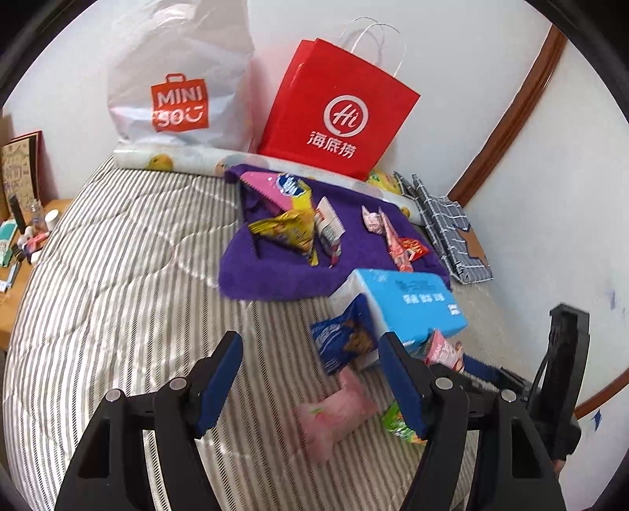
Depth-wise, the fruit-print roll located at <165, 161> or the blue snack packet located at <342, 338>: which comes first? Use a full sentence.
In this photo, of the fruit-print roll located at <165, 161> and the blue snack packet located at <342, 338>, the one closer to the camera is the blue snack packet.

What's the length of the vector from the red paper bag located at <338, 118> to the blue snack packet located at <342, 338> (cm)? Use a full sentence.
The distance separating the red paper bag located at <338, 118> and the blue snack packet located at <342, 338> is roughly 38 cm.

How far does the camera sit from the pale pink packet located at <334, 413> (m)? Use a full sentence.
The z-distance from the camera to the pale pink packet located at <334, 413> is 0.15 m.

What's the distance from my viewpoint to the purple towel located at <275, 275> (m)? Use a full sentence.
From where the picture was taken, the purple towel located at <275, 275> is about 0.22 m away.

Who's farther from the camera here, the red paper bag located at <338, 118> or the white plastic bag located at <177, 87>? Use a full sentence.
Given the red paper bag located at <338, 118> and the white plastic bag located at <177, 87>, the farther one from the lens is the red paper bag.

